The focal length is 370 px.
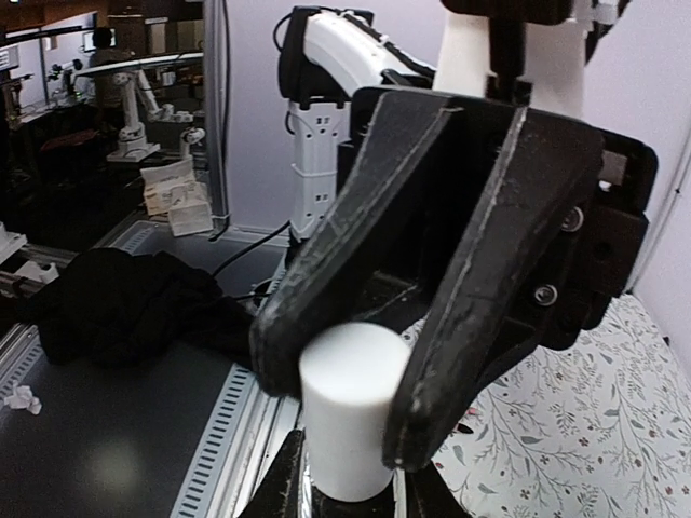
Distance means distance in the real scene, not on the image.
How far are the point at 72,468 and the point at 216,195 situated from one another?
0.607 metres

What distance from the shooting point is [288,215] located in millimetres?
789

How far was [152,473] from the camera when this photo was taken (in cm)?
34.3

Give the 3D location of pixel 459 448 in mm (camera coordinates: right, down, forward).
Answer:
(144, 245, 413)

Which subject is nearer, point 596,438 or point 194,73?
point 596,438

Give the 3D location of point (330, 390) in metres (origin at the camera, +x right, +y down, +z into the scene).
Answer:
(-0.002, 0.016, 0.042)

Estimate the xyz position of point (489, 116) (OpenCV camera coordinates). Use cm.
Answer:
(3.5, -3.4, 8.0)

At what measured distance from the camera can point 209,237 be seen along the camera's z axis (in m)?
0.777

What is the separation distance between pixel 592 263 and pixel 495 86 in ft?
0.190

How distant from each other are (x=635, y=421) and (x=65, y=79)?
419.0cm

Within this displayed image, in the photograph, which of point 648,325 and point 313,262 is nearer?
point 313,262

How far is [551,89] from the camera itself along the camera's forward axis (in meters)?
0.091

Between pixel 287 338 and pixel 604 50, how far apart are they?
0.792 m

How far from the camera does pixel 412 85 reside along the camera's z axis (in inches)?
9.65

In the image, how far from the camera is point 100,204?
2.560 metres

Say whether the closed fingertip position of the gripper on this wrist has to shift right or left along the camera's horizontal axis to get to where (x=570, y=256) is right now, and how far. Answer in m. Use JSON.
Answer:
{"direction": "right", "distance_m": 0.052}

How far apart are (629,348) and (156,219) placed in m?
1.101

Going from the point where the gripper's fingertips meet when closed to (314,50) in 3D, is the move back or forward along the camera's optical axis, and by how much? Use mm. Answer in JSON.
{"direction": "forward", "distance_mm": 243}

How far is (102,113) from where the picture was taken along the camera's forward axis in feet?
9.003

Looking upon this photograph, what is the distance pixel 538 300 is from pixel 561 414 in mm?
509

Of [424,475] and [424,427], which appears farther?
[424,475]

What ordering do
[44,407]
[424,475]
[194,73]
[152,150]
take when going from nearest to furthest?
[424,475] → [44,407] → [194,73] → [152,150]

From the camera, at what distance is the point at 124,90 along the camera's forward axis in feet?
3.335

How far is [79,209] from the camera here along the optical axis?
2474 mm

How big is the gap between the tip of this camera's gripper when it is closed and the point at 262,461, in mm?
361

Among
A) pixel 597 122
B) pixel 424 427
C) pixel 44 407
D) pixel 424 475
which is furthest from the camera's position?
pixel 597 122

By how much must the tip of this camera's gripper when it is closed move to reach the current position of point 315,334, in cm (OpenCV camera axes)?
(-0.6, -4.2, -4.4)
